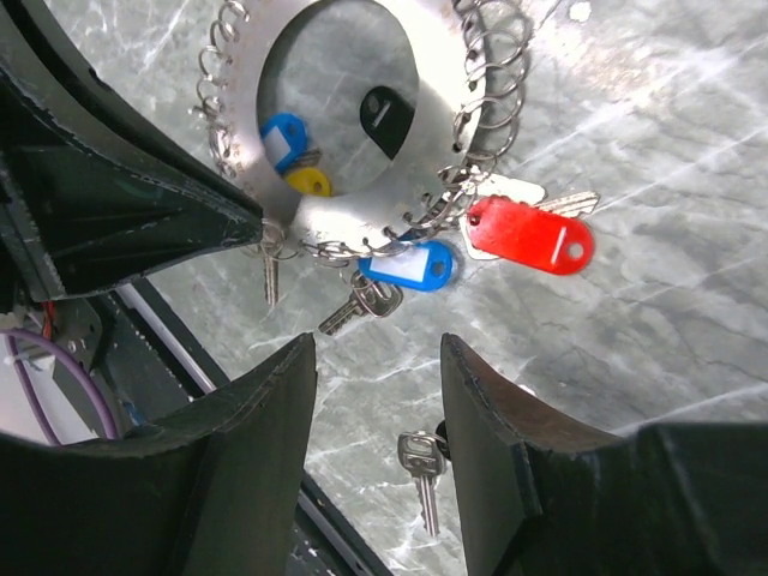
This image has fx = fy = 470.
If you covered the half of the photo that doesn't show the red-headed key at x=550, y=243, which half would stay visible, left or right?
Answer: Right
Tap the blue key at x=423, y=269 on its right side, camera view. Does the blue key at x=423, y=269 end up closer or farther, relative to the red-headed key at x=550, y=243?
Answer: Farther
